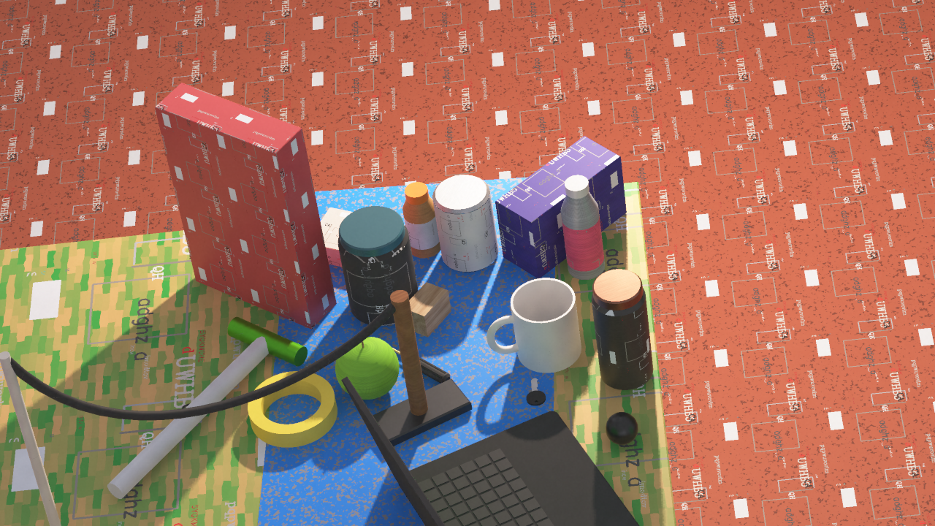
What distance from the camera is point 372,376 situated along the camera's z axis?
3800mm

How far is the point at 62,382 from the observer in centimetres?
393.5

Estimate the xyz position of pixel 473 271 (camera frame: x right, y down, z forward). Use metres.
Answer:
(0.008, 0.011, 3.992)

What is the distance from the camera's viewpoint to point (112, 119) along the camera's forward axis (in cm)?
544.7

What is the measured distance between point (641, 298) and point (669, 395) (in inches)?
42.56

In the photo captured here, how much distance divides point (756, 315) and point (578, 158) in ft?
3.254

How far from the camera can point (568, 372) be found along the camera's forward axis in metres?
3.844

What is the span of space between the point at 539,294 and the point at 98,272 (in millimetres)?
617

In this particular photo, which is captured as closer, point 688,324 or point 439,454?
point 439,454

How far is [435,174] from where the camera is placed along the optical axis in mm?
5238

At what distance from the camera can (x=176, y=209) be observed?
17.223 feet

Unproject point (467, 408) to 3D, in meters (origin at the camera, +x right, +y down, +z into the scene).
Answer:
(0.000, 0.179, 3.808)

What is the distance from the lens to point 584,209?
3.891 meters

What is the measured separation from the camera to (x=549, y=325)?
149.30 inches

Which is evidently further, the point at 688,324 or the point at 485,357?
the point at 688,324

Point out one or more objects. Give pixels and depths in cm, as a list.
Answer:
- key (535, 394): 381.7 cm
- box (545, 199): 393.7 cm

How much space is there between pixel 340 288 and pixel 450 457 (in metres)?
0.360

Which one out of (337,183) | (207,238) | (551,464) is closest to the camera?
(551,464)
